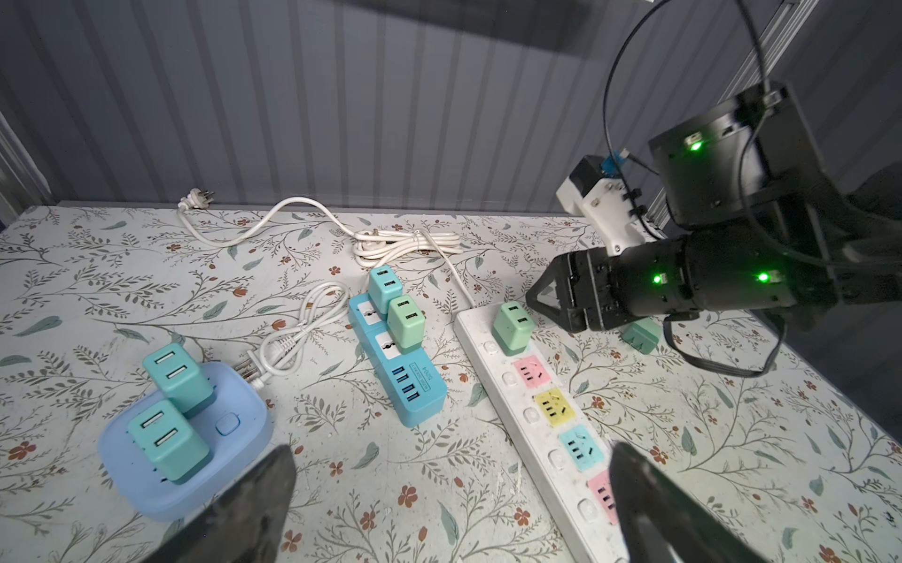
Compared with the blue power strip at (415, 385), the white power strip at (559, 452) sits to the right in the photo.
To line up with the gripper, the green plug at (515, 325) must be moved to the left in this image.
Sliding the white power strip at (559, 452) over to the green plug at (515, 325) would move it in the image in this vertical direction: up.
